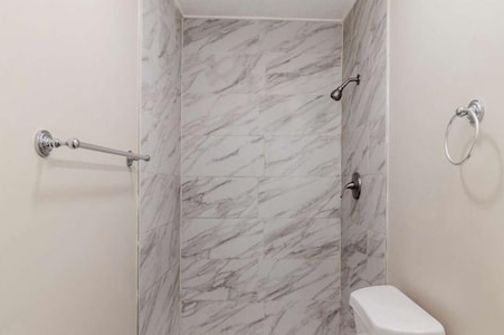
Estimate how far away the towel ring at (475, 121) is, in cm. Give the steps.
Opposite edges: (473, 99), (457, 165)
Physical size ≈ 19.4 cm
Size in the image = √((473 − 457)² + (165 − 99)²) = 68 px
Focal length ≈ 360 px
Distance from the camera = focal length × physical size ÷ size in the image = 360 × 19.4 ÷ 68 = 102.7 cm
